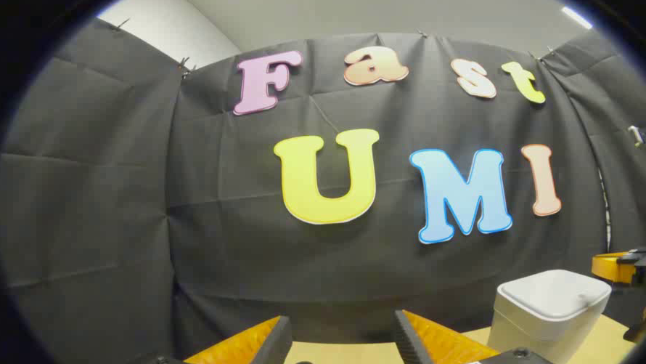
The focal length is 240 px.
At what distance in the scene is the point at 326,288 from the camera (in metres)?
0.684

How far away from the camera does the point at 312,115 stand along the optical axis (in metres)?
0.845

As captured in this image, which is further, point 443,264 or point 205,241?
point 205,241

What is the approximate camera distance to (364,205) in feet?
2.399

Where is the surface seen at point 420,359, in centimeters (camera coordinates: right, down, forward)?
(4.5, 9.0, 6.9)

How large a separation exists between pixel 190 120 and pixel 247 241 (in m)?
0.697

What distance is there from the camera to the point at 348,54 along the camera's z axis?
902 millimetres

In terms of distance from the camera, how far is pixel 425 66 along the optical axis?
2.718 ft

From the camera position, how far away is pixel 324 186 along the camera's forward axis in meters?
0.771

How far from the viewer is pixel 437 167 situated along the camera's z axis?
0.720m

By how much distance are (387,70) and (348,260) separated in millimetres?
855

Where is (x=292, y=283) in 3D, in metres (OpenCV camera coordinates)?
(-0.108, 0.382, 0.703)

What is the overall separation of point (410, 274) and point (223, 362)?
0.718 meters

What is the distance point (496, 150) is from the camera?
0.711 m

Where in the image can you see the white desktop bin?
[550, 309]

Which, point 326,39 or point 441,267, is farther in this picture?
point 326,39

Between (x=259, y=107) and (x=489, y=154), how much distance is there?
3.012 ft
